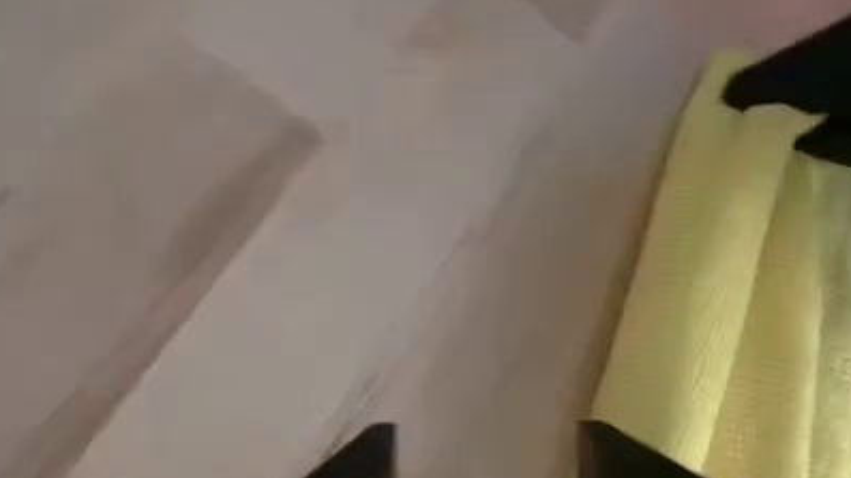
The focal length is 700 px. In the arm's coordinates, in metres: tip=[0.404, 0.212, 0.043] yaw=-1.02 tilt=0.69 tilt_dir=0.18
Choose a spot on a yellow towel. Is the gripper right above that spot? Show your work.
Yellow towel: at (800, 376)
Going straight down, the gripper lands at: (409, 473)
Offset right in the picture ≈ 0.105 m
Offset up in the picture ≈ 0.028 m
Picture right, in the arm's axes = (cos(yaw), sin(yaw)) = (cos(-1.02), sin(-1.02)) = (0.523, -0.852)
Picture up, in the arm's axes = (-sin(yaw), cos(yaw)) = (0.852, 0.523)
Move = offset right × picture right + offset up × picture up = 0.105 × (0.523, -0.852) + 0.028 × (0.852, 0.523) = (0.079, -0.075) m
Goal = tip + move = (0.404, 0.212) + (0.079, -0.075) = (0.483, 0.137) m
Length of the move = √(0.079² + (-0.075)²) = 0.109 m
Lined up (within 0.02 m)? 0.109 ≥ 0.02, so no
